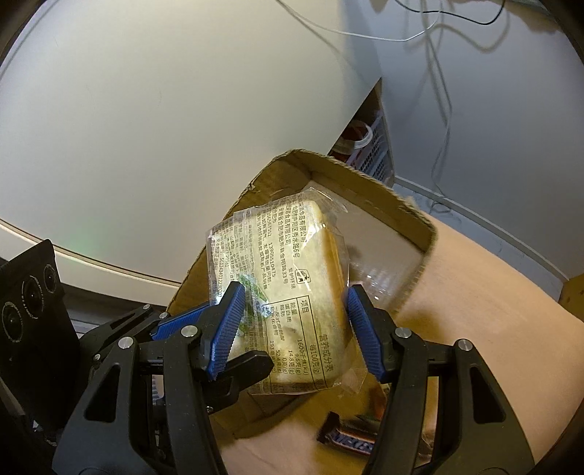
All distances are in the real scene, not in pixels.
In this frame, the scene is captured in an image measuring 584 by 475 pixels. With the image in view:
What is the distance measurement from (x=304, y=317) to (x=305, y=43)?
1.226ft

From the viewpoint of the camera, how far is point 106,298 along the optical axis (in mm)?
230

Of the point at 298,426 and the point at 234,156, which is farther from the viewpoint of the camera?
the point at 234,156

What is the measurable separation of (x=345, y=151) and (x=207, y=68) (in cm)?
43.3

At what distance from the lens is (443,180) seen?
637 mm

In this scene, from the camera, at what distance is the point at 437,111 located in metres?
0.417

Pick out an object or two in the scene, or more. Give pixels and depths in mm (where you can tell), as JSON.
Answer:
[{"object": "chocolate bar", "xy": [347, 439]}, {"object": "tan tabletop", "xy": [492, 346]}, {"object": "white rounded panel", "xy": [145, 128], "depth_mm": 185}, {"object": "box", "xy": [365, 182], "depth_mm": 170}]

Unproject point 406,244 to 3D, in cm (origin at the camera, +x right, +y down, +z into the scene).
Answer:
(10.3, 1.1, 18.8)

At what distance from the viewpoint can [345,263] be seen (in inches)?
4.84

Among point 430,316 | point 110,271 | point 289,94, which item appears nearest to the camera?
point 430,316

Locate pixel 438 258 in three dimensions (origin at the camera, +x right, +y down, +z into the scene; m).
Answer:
(0.131, 0.023, 0.173)

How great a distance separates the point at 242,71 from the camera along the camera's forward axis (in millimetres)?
230

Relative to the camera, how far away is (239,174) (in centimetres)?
31.4

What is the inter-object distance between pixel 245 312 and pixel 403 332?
8.4 cm

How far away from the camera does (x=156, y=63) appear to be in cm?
15.2

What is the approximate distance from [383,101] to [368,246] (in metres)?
0.535

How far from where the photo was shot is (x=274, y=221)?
12.5cm

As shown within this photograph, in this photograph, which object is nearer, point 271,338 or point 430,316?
point 271,338
